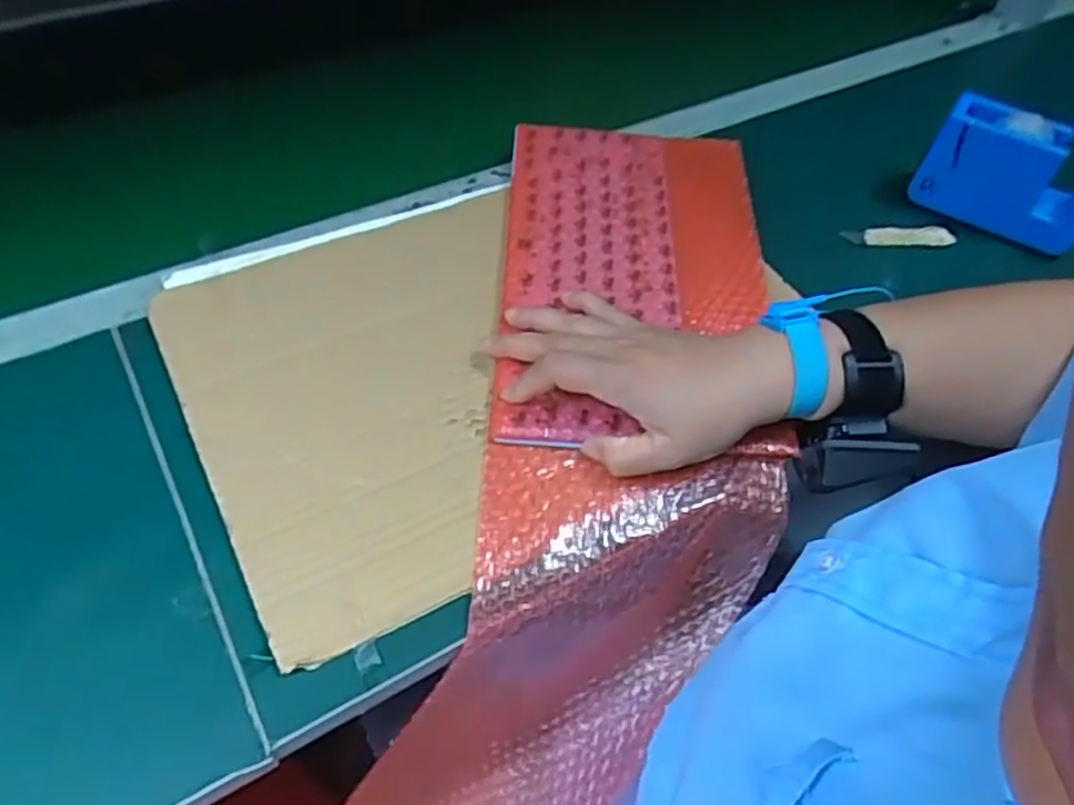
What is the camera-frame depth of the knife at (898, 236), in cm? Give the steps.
Edge pixels: (841, 236), (956, 236)
True size across the line of sight ~ 9.3 cm
Apparent size = 956 - 841 = 115 px
Focal length ~ 740 px
Distance = focal length * true size / apparent size = 740 * 9.3 / 115 = 59.8 cm
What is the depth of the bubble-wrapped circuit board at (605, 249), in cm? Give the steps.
Edge pixels: (605, 131), (579, 447)
True size across the line of sight ~ 22.7 cm
Apparent size = sqrt((605 - 579)**2 + (447 - 131)**2) = 317 px
Distance = focal length * true size / apparent size = 740 * 22.7 / 317 = 53.0 cm
